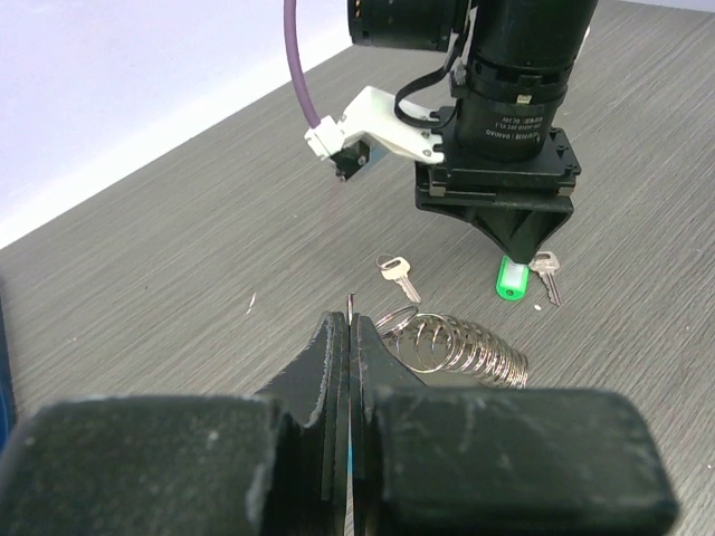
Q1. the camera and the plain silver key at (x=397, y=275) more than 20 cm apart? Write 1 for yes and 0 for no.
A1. 1

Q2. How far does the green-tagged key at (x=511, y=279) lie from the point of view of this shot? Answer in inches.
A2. 13.5 in

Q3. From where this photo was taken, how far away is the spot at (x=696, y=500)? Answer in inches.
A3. 9.3 in

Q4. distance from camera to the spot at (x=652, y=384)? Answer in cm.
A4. 27.8 cm

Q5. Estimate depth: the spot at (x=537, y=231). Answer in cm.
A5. 30.7 cm

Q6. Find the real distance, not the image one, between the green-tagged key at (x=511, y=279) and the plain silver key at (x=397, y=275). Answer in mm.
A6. 93 mm

